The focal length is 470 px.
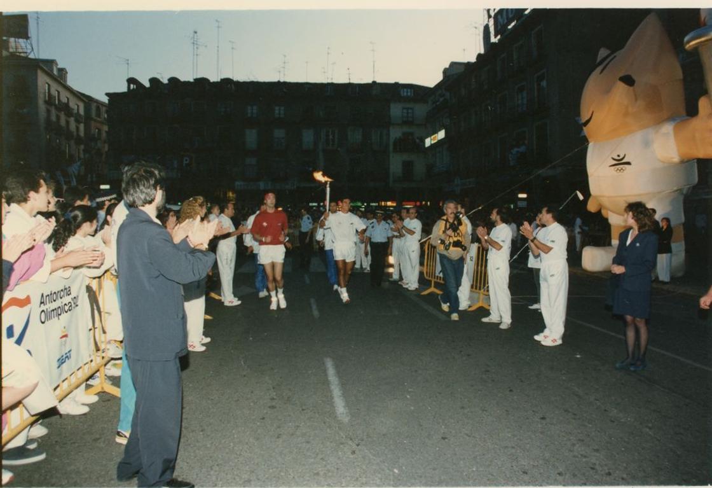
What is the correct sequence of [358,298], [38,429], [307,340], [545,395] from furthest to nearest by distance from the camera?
1. [358,298]
2. [307,340]
3. [545,395]
4. [38,429]

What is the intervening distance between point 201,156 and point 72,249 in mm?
45663

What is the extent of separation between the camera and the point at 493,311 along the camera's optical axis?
307 inches

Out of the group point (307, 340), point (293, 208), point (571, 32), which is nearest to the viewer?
point (307, 340)

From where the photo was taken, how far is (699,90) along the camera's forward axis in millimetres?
17984

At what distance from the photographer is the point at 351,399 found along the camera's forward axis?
4527 millimetres

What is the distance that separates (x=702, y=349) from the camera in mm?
6277

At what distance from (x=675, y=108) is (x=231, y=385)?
932 centimetres

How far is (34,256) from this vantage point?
3471 millimetres

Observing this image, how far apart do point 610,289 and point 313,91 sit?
152 ft

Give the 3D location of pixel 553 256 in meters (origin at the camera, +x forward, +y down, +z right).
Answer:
(6.55, 0.18, 2.78)

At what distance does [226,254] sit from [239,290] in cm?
227

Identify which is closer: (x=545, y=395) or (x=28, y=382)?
(x=28, y=382)

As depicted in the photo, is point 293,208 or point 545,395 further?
point 293,208

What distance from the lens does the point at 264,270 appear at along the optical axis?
9109 millimetres

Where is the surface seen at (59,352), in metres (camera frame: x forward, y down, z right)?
(3.99, 0.93, -2.54)

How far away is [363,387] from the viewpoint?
190 inches

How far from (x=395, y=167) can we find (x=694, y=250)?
35754mm

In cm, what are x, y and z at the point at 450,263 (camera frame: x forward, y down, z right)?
(819, 34, 166)

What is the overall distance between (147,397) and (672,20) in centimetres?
2251

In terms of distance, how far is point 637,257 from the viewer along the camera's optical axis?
17.4 feet

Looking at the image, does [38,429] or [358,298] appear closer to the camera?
[38,429]

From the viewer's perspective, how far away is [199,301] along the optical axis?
254 inches
